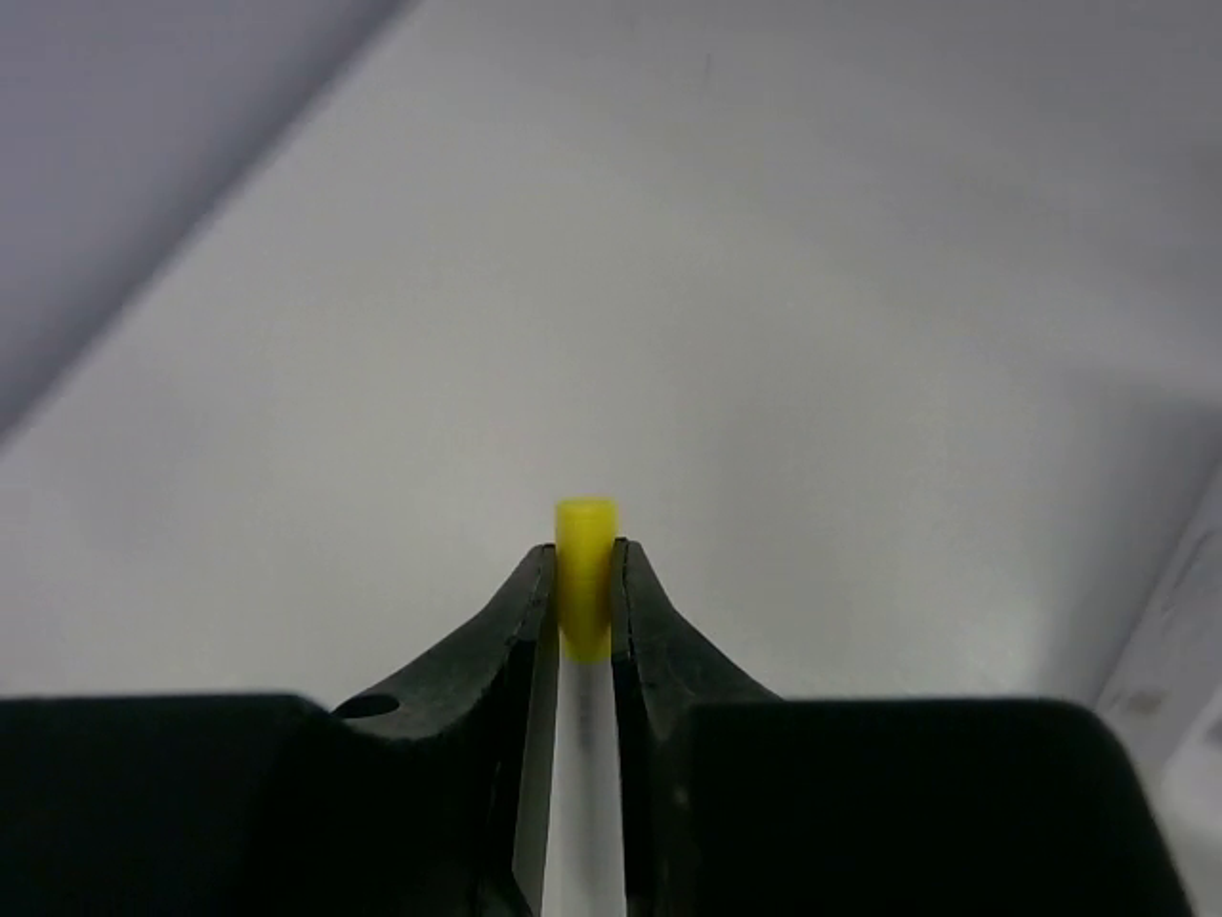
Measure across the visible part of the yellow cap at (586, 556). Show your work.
Real size ~ 3.1 cm
Endpoints: (586, 499), (586, 660)
Size in the image = 660 - 499 = 161 px
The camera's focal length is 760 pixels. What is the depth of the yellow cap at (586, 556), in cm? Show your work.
Distance from the camera = focal length * real size / size in the image = 760 * 3.1 / 161 = 14.6 cm
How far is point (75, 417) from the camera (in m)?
0.375
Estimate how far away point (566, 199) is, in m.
0.347
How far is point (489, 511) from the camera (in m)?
0.305
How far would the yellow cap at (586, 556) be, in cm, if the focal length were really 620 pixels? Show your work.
Distance from the camera = focal length * real size / size in the image = 620 * 3.1 / 161 = 11.9 cm
